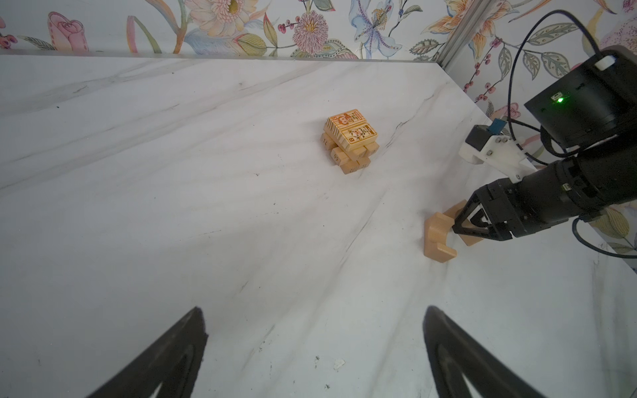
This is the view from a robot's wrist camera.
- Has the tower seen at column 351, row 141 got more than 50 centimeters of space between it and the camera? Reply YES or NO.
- NO
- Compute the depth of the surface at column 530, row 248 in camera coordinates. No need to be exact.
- Approx. 38 centimeters
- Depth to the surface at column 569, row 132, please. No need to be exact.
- Approx. 22 centimeters
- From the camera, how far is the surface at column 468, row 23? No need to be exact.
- Approx. 64 centimeters
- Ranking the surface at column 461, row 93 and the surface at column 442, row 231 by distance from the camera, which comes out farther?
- The surface at column 461, row 93
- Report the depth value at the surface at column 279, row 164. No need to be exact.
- Approx. 35 centimeters
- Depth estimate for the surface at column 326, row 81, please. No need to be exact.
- Approx. 50 centimeters
